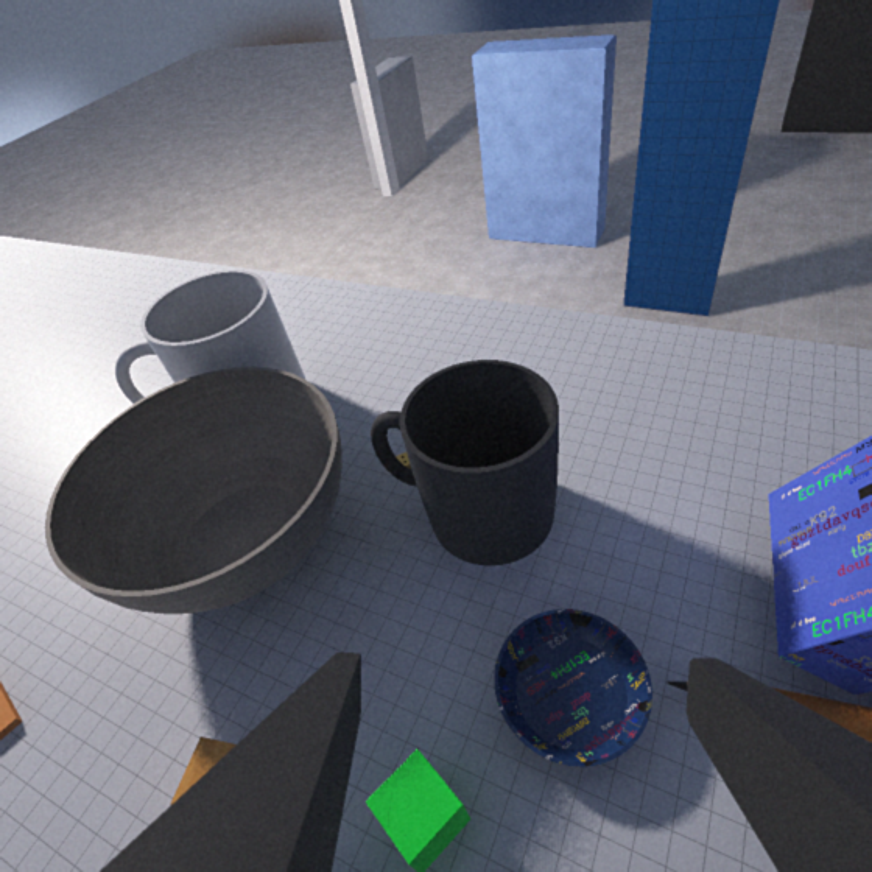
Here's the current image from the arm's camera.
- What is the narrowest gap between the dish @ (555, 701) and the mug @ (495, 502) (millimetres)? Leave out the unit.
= 41
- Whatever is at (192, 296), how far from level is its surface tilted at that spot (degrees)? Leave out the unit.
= 90
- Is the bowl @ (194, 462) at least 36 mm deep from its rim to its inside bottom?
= Yes.
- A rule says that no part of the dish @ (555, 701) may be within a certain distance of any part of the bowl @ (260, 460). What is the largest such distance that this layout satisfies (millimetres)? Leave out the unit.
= 114
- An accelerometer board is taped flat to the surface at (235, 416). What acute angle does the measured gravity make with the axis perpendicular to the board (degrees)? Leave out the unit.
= 64
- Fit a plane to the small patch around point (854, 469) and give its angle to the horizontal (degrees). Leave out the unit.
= 60
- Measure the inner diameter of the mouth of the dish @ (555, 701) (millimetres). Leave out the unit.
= 70
